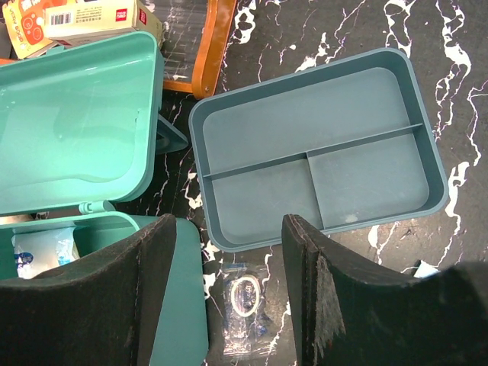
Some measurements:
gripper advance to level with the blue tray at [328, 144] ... 13.9 cm.
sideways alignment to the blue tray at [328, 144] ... 9.4 cm to the right.
